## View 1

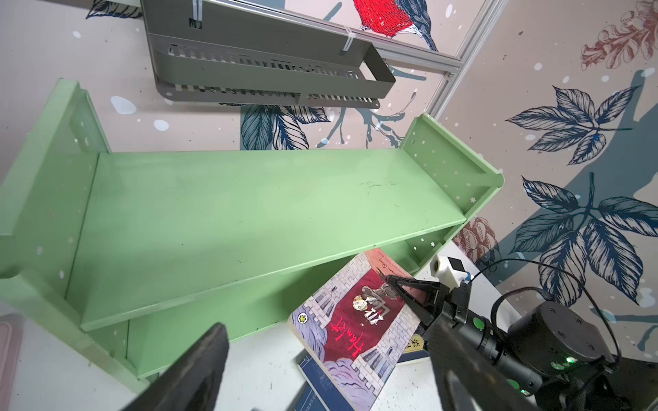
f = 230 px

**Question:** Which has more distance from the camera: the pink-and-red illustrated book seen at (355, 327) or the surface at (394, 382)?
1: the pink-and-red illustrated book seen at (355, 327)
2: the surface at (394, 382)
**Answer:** 2

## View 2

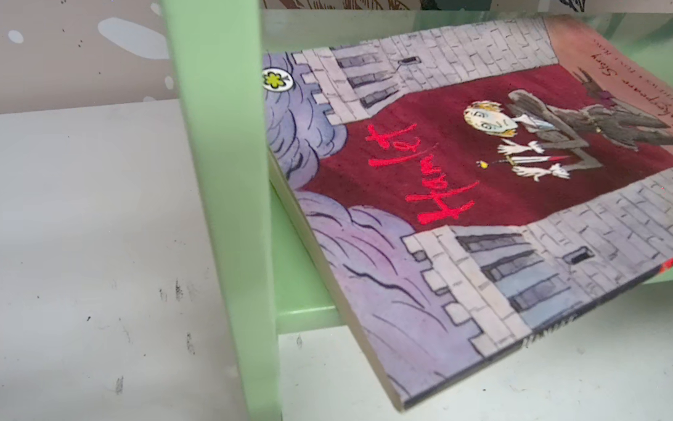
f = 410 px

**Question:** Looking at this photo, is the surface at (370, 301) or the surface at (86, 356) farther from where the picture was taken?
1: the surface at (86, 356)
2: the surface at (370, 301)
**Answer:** 1

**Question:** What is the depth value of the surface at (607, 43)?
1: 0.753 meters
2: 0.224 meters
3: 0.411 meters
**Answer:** 2

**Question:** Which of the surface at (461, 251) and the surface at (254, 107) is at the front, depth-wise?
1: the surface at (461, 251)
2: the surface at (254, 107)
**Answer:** 2

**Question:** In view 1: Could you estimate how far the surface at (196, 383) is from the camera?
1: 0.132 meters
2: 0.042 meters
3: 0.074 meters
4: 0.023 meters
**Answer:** 3

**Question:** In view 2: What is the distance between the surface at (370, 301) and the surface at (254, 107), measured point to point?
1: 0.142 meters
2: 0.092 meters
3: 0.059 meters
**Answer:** 3

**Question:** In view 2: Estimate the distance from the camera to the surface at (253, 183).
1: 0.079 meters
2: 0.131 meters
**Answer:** 1

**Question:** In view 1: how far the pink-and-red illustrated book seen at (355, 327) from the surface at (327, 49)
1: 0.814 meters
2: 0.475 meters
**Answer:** 2

